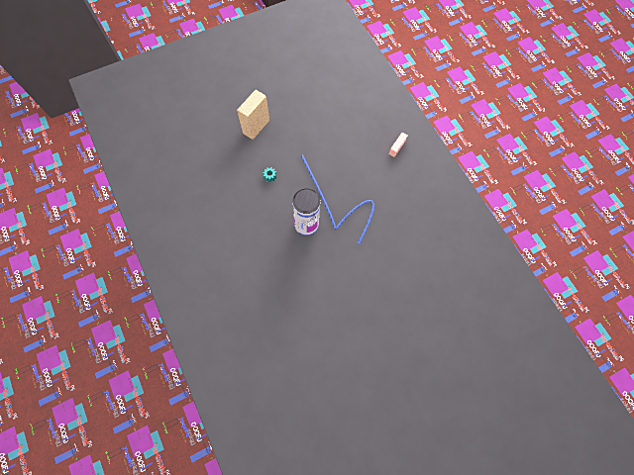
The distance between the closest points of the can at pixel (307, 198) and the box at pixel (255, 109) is 8.8 in.
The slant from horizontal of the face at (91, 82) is 0°.
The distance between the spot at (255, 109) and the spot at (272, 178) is 6.1 in.
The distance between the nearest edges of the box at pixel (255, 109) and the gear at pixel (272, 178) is 3.6 in.
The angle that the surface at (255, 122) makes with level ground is 90°.
